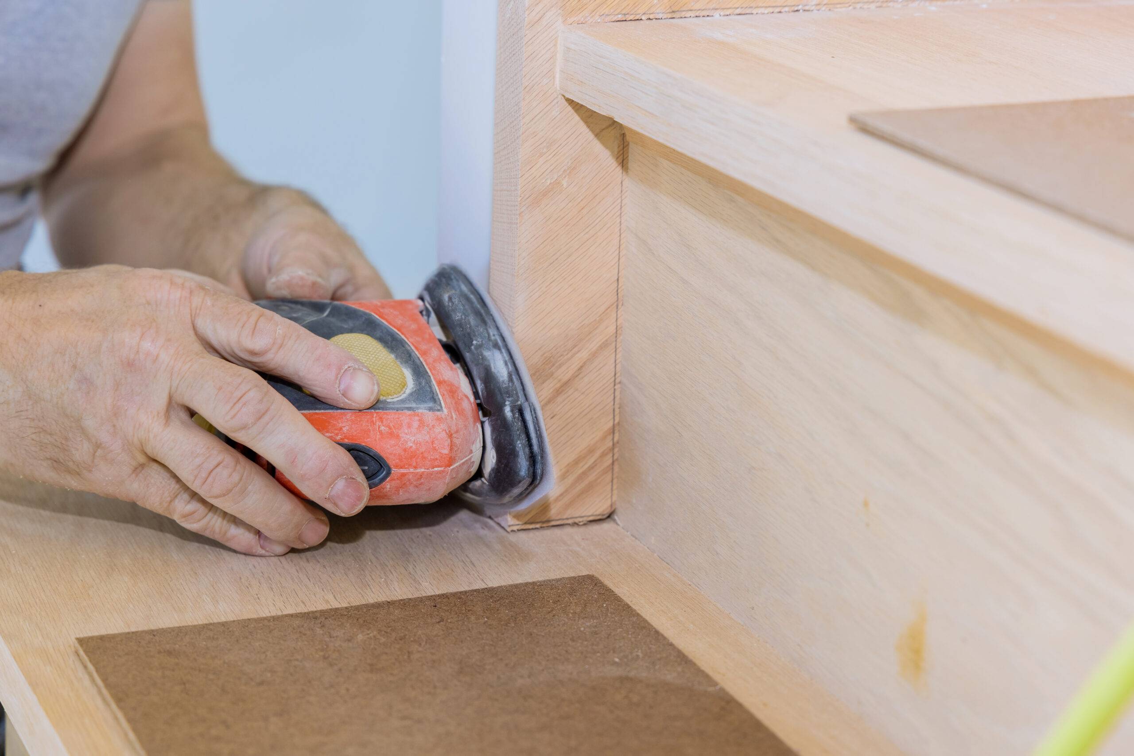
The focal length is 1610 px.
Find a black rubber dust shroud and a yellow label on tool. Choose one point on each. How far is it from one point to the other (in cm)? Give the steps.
Black rubber dust shroud: pixel (491, 392), depth ≈ 64.2 cm
Yellow label on tool: pixel (375, 362), depth ≈ 63.4 cm
Difference in the image plane ≈ 4.7 cm
Depth difference = 64.2 − 63.4 = 0.8 cm
Total distance = √(difference in the image plane² + depth difference²) = √(4.7² + 0.8²) = 4.8 cm
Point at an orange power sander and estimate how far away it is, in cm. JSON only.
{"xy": [431, 397], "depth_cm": 63.0}
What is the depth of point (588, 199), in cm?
64.4
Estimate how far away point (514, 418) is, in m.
0.639
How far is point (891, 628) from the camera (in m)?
0.548
